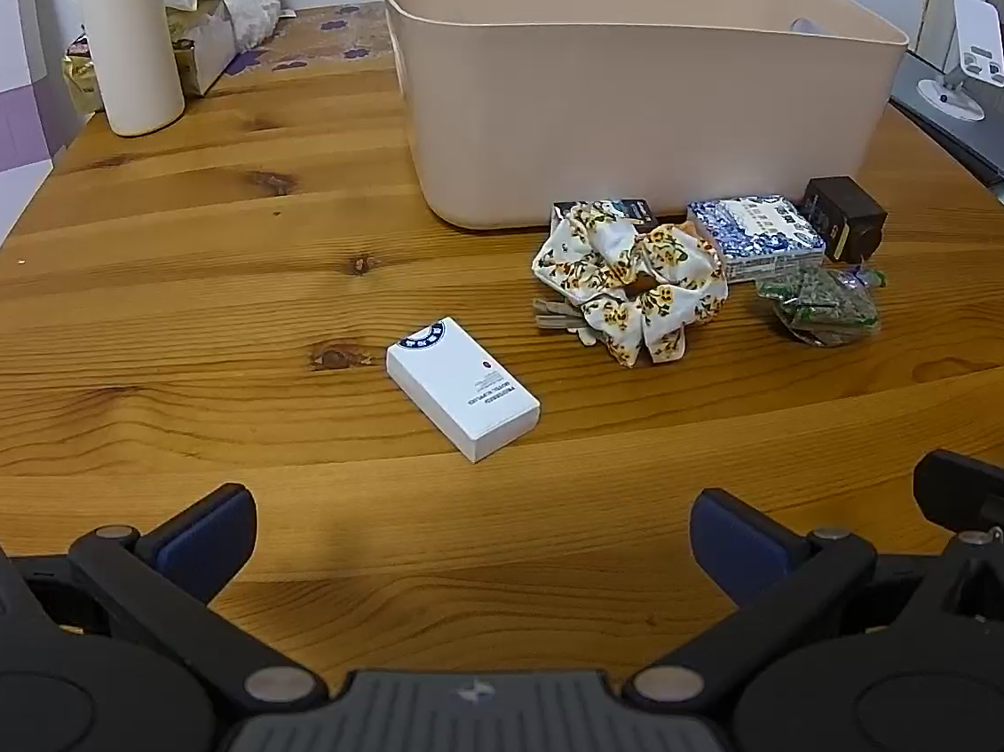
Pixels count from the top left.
### Suppose a robot must pull the blue-patterned box @ x=758, y=232, not push it, so it lines up with the image centre. Which side of the blue-patterned box @ x=758, y=232 should the gripper hold, left or right? Format: JSON
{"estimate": "left"}

### Sharing only one half of the picture, left or right, which half would mostly show the blue-patterned box @ x=758, y=232? Format: JSON
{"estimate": "right"}

